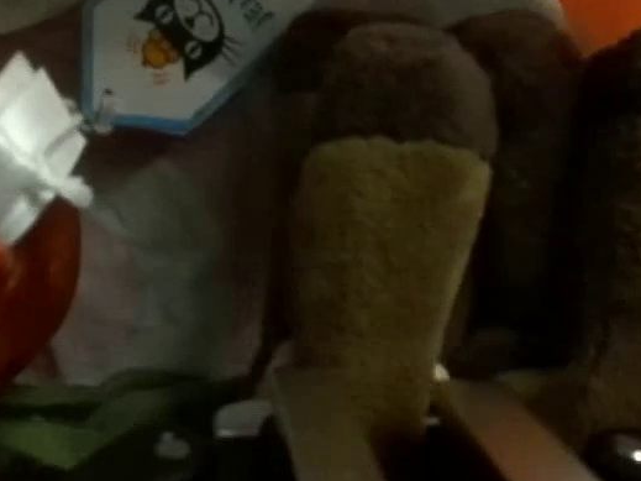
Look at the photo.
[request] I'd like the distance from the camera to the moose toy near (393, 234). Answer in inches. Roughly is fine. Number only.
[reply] 5
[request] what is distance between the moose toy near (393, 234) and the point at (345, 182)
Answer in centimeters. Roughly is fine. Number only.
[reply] 1
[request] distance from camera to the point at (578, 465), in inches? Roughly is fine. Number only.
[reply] 5
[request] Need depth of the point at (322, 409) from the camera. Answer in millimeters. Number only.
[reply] 121
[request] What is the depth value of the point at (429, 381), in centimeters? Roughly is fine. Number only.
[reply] 14
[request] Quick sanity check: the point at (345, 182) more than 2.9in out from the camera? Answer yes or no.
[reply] yes
